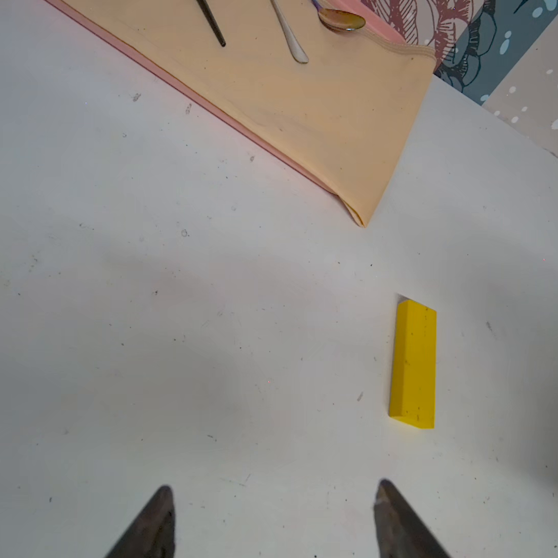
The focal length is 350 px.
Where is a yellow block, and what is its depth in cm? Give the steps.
Position in the image: (413, 381)
Opposite edges: (411, 424), (417, 302)
Size in the image = sqrt((417 - 411)**2 + (424 - 302)**2) = 122 px
True size ~ 9.1 cm
Distance from the camera = focal length * true size / size in the image = 350 * 9.1 / 122 = 26.1 cm
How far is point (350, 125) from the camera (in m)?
0.338
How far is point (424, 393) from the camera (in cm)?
25.6
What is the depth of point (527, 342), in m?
0.340
